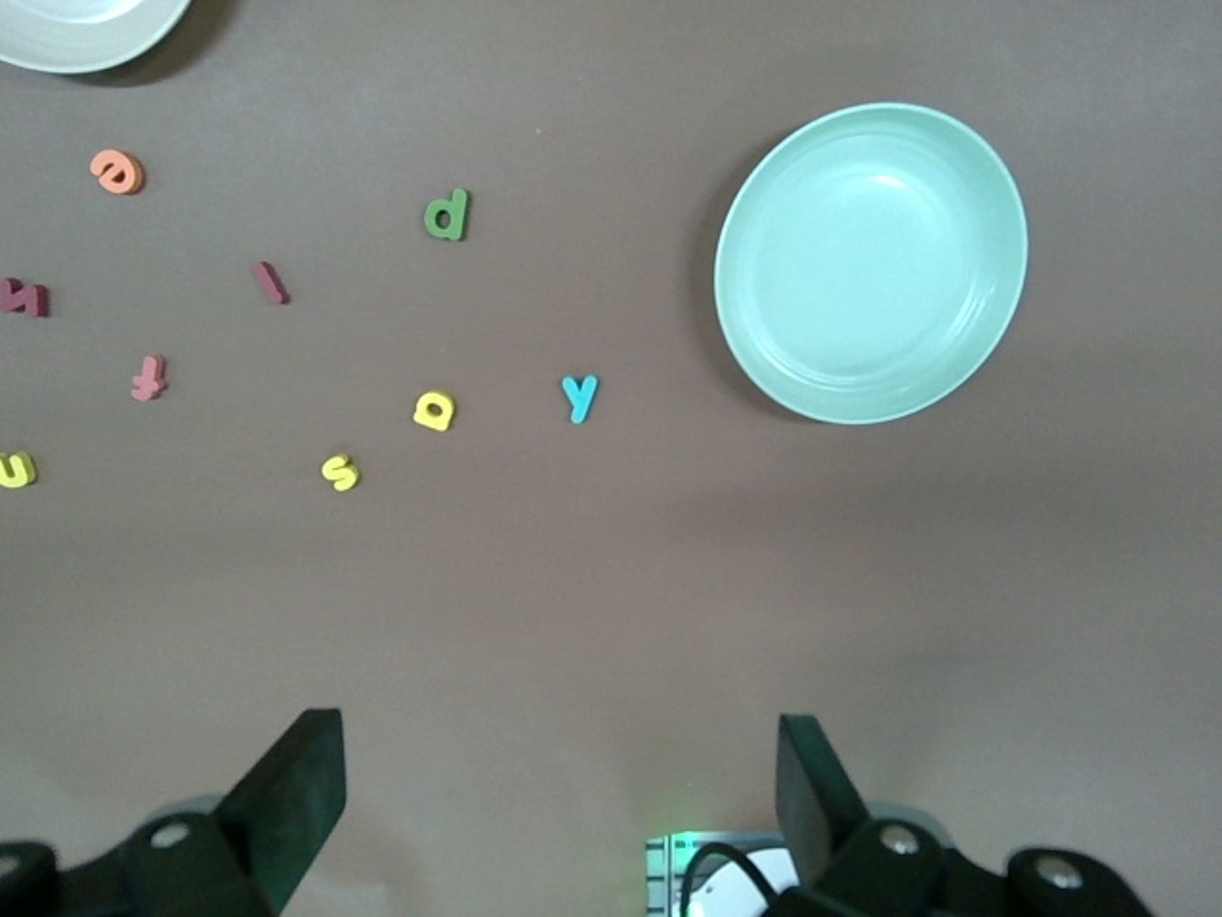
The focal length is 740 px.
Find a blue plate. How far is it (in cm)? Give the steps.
Pixel: (871, 253)
Edge pixels: (797, 411), (944, 116)
Apparent span = sqrt((944 - 797)^2 + (411 - 116)^2) = 330 px
True span: about 19.9 cm
Depth = focal length * true span / apparent span = 740 * 19.9 / 330 = 44.6 cm
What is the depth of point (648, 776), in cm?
63.3
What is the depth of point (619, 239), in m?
0.48
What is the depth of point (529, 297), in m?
0.50
